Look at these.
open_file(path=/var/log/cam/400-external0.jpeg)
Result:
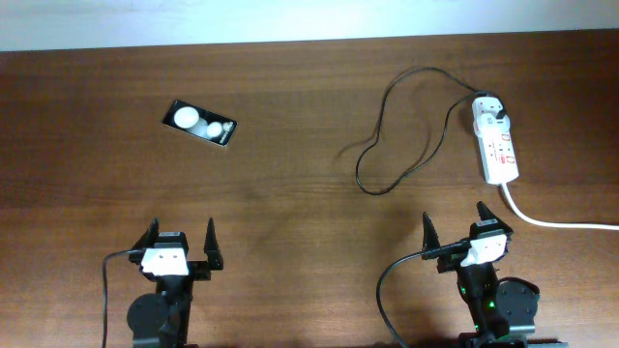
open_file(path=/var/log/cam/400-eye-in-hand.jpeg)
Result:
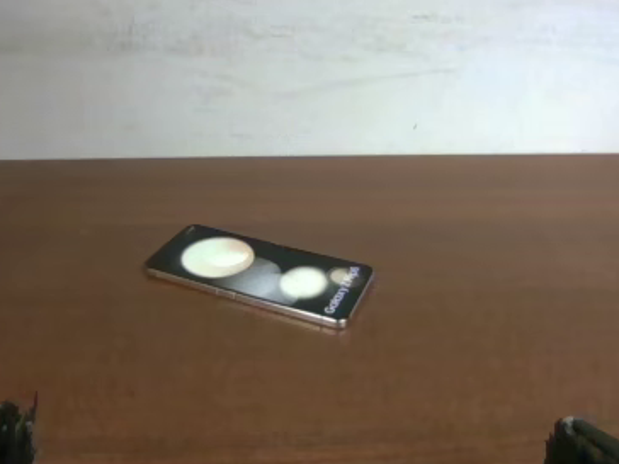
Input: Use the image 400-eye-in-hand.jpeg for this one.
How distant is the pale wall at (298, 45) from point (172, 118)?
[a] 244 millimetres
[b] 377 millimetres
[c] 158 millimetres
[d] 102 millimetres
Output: c
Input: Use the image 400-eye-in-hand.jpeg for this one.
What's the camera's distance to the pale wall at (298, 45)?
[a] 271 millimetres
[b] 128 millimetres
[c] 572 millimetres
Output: c
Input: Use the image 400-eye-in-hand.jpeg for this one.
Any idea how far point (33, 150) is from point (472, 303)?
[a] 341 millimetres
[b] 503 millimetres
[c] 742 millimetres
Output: b
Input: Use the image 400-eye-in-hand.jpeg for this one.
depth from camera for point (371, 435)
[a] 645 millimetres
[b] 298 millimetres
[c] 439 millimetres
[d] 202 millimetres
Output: b
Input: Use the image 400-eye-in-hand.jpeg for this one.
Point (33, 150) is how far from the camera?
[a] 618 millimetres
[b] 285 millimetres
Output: a
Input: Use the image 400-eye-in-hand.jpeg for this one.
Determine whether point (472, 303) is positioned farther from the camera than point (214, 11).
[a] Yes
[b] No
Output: b
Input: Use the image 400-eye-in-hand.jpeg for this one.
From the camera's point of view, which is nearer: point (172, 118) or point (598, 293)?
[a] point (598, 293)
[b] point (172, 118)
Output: a
